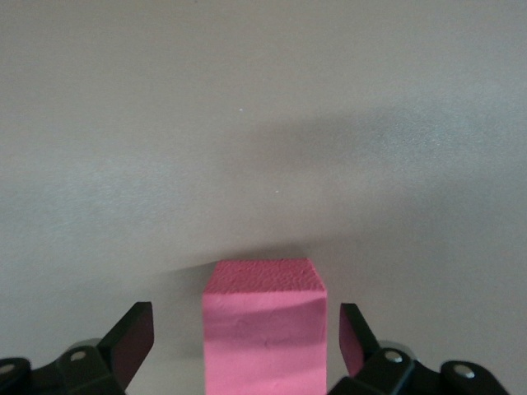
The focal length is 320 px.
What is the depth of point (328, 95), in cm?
19.7
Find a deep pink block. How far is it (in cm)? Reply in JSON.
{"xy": [264, 306], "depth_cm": 15.0}
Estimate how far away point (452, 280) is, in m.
0.211
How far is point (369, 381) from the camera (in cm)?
8.8
